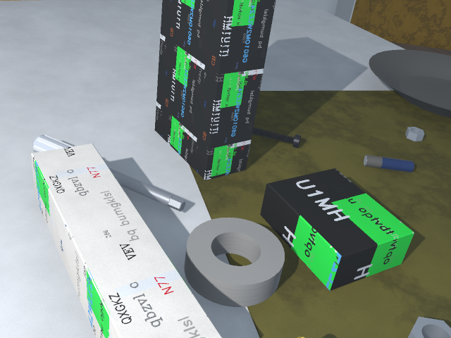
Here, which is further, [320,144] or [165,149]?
[320,144]

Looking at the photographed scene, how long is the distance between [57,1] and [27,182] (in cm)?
49.4

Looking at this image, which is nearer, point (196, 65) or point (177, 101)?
point (196, 65)

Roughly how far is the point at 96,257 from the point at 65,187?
6.9cm

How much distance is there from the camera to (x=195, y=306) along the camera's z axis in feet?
0.831

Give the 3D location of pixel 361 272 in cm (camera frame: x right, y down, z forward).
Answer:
(9.0, 6.9, 33.5)

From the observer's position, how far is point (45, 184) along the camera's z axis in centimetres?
32.4

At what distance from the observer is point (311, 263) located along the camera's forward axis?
0.339 m

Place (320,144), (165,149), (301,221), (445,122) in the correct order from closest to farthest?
1. (301,221)
2. (165,149)
3. (320,144)
4. (445,122)

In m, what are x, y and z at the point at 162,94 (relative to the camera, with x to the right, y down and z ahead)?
(-0.056, -0.066, 0.445)

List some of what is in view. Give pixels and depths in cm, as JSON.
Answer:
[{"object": "battery", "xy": [388, 163], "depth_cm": 46.3}]

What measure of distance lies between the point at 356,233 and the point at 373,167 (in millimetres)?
152

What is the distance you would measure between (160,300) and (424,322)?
157mm

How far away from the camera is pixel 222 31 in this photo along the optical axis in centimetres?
35.0

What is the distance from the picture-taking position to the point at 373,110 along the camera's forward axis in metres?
0.579

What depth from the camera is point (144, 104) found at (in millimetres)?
524

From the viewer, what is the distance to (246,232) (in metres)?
0.336

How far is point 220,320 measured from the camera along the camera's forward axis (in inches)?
11.76
